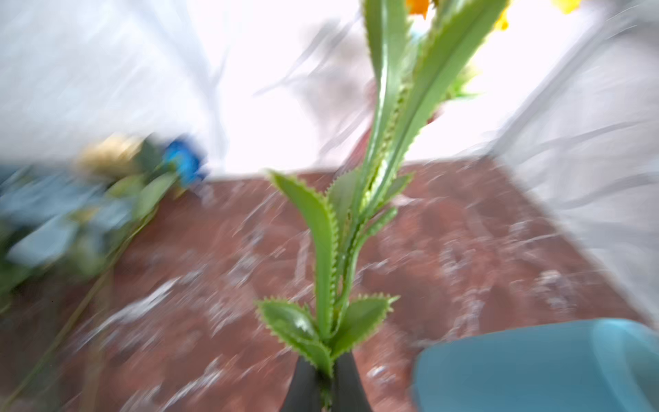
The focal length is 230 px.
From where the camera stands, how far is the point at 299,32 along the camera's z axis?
33.6 centimetres

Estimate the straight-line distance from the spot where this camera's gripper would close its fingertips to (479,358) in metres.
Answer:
0.220

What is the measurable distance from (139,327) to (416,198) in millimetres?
517

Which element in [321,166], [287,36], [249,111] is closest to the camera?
[287,36]

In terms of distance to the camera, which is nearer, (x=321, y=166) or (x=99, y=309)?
(x=99, y=309)

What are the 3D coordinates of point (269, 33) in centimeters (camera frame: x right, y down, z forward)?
(-8.2, -22.5, 32.4)

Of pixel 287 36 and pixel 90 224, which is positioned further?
pixel 287 36

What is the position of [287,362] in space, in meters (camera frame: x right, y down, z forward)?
(-0.051, 0.182, 0.285)

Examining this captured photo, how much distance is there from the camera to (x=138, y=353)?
256 mm

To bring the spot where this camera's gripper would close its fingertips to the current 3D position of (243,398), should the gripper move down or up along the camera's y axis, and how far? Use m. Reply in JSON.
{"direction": "down", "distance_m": 0.150}

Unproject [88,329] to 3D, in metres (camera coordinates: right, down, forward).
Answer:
(-0.269, 0.130, 0.257)

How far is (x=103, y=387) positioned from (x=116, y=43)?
35.8 cm

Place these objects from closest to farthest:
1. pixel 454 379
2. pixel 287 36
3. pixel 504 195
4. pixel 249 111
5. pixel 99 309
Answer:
pixel 454 379, pixel 99 309, pixel 287 36, pixel 249 111, pixel 504 195

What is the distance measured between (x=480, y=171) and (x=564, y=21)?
0.332 metres

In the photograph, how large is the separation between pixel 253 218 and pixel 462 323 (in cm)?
38.0

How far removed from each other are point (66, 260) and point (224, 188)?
20.9 centimetres

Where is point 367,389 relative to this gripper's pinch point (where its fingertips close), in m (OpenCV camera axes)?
(0.050, 0.165, 0.195)

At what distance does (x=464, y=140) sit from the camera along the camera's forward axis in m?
0.687

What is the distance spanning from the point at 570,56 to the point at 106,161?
38.33 inches

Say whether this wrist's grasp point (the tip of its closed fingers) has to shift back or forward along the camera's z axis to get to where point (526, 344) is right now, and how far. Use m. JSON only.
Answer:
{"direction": "forward", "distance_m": 0.097}

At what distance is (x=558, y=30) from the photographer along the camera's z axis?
0.496 m

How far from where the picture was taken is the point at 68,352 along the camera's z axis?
0.243 metres

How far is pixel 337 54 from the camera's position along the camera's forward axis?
1.241ft

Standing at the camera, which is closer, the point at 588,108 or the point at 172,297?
the point at 172,297

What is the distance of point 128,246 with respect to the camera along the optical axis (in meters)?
0.317

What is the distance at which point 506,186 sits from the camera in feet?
2.148

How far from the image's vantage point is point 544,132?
25.52 inches
